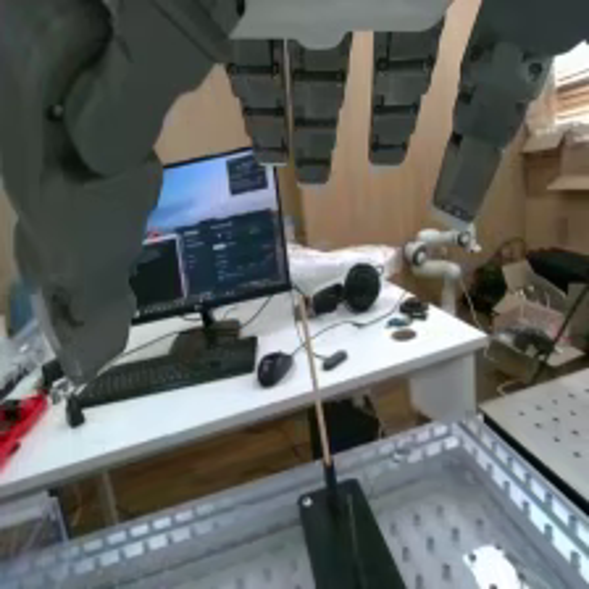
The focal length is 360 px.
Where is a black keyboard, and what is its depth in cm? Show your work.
Location: (235, 358)
Opposite edges: (82, 391), (255, 354)
Size in the image = sqrt((255 - 82)^2 + (391 - 354)^2) = 177 px
Real size: about 43.0 cm
Distance from the camera = focal length * real size / size in the image = 360 * 43.0 / 177 = 87.5 cm
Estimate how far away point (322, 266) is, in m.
1.13
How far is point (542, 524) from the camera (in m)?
0.32
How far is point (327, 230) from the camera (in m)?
2.63
